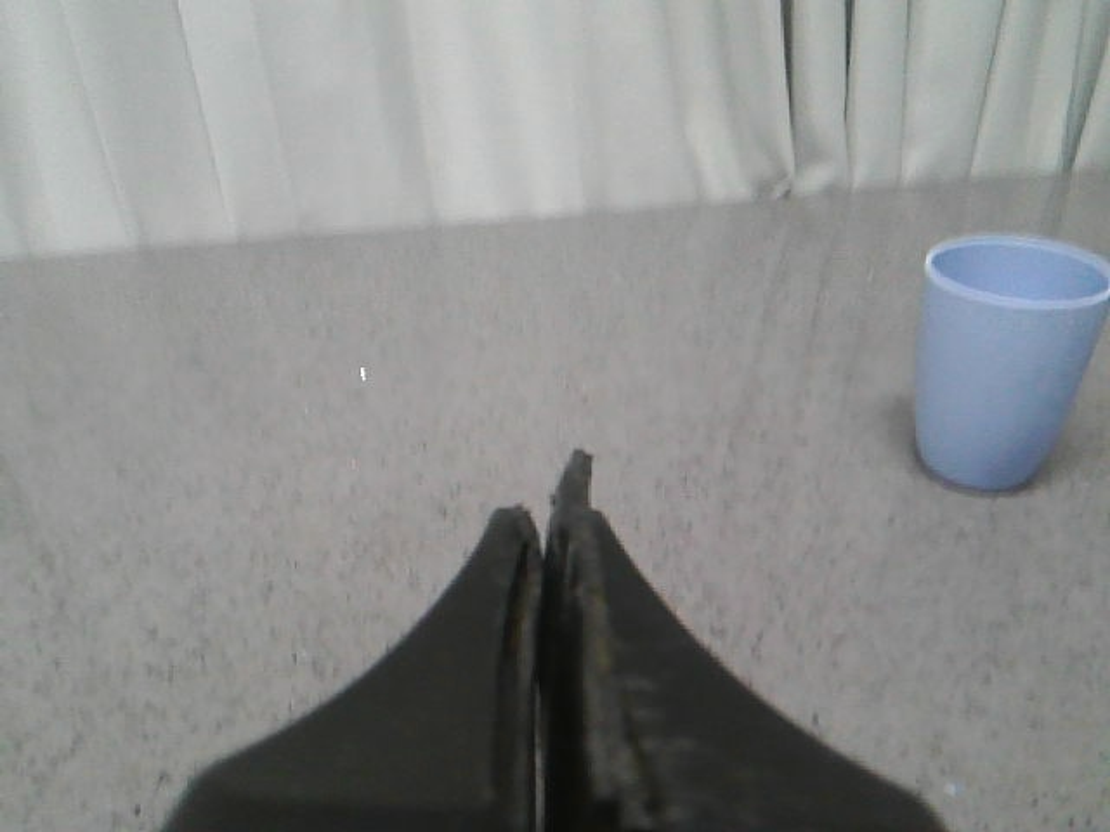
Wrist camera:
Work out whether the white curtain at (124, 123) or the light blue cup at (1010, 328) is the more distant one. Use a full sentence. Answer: From the camera's viewpoint, the farther of the white curtain at (124, 123) and the light blue cup at (1010, 328) is the white curtain.
